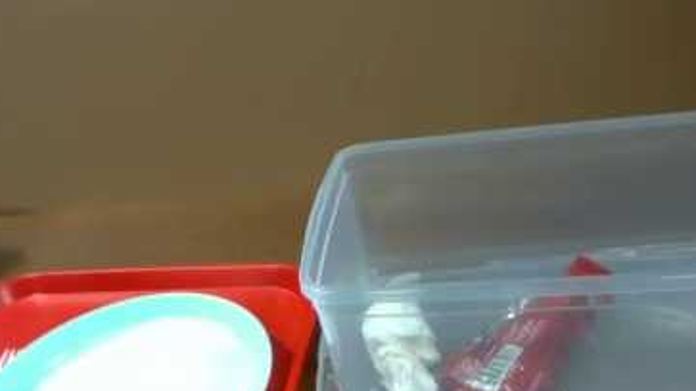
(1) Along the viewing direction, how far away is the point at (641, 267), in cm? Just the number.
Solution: 43
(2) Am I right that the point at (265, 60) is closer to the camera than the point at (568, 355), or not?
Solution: nope
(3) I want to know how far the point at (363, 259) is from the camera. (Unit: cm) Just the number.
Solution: 44
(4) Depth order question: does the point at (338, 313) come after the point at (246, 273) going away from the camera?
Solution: nope
